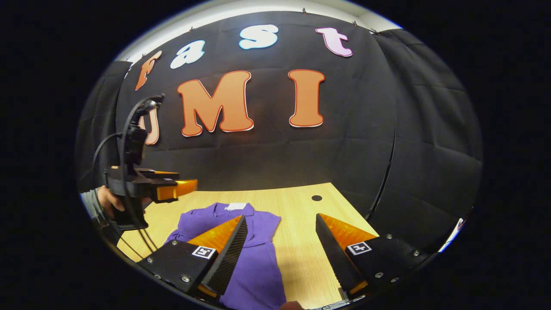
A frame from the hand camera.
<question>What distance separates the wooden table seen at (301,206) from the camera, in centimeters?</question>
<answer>58.4 centimeters</answer>
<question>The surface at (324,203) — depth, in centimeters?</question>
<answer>59.3 centimeters</answer>
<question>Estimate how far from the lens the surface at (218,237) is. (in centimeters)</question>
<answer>9.4 centimeters</answer>
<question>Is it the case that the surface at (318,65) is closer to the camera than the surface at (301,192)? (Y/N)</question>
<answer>Y</answer>
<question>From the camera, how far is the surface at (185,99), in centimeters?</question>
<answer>46.4 centimeters</answer>
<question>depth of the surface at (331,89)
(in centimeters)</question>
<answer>50.3 centimeters</answer>
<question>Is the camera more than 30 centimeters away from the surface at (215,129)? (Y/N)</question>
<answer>Y</answer>
